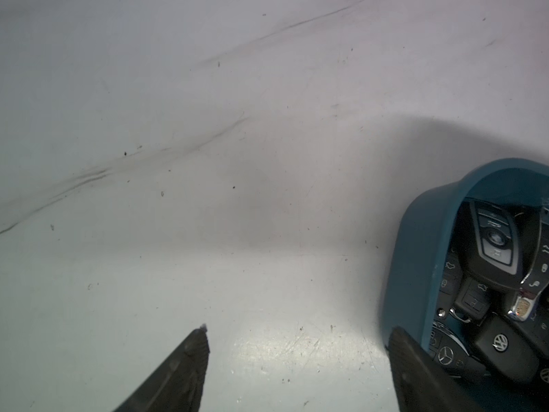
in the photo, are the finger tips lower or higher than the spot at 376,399 higher
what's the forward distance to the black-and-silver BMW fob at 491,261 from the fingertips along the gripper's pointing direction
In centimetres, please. approximately 5.6 cm
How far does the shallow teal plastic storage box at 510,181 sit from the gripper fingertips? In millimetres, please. approximately 166 mm
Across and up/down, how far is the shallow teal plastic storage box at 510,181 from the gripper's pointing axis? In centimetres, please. 14.3 cm to the right / 3.4 cm up
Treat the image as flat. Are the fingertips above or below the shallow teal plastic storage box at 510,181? below
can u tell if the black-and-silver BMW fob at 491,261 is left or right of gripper right
